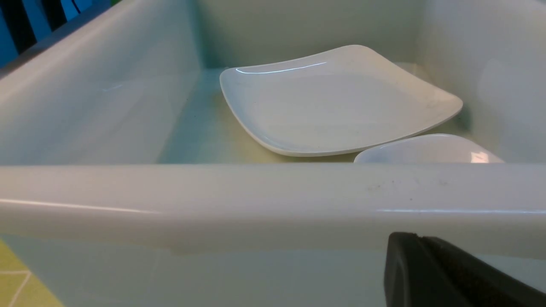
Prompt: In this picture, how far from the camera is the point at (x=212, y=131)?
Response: 0.442 metres or so.

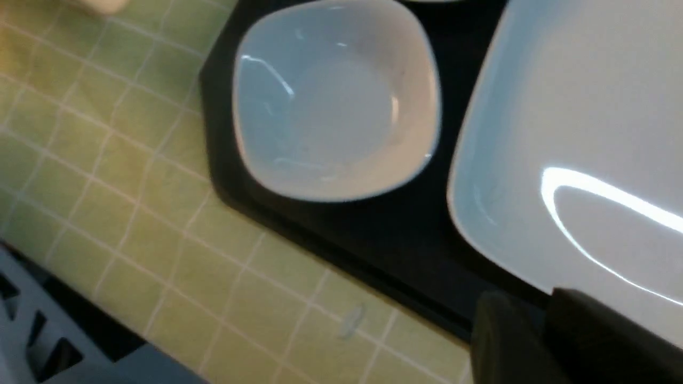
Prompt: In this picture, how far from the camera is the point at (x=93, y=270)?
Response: 0.348 metres or so.

